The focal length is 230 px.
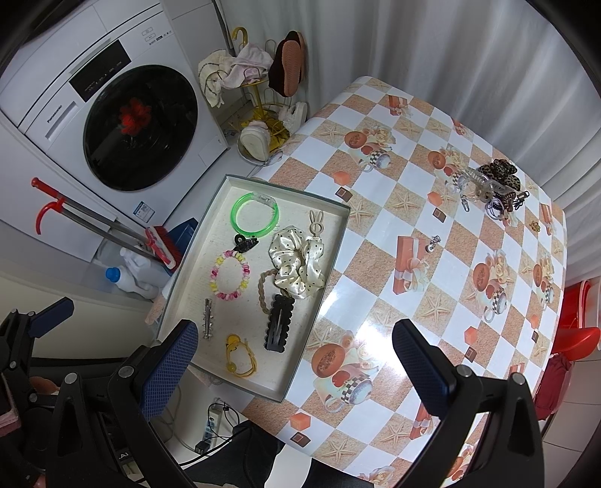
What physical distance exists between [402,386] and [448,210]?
1.024 feet

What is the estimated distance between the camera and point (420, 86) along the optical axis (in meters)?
0.529

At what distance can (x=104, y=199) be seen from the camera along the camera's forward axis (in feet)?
2.108

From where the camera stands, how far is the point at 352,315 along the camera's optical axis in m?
0.317

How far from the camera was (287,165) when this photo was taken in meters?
0.394

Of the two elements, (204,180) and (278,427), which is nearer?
(278,427)

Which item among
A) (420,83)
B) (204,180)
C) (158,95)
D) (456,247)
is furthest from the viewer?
(204,180)

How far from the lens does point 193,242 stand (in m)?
0.334

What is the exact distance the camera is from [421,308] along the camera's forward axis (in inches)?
12.14

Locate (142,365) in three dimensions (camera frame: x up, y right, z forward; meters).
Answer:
(-0.043, -0.059, 0.069)

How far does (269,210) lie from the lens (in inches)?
14.39

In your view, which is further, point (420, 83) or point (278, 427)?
point (420, 83)

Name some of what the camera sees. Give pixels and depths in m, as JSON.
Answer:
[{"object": "bench", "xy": [413, 210], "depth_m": 0.354}]

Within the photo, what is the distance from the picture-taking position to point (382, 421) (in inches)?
10.35

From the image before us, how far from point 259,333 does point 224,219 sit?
0.631 ft

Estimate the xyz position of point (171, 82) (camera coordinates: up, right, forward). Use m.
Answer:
(0.630, -0.445, 0.569)

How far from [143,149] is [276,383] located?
0.878 metres

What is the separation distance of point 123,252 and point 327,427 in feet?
3.068
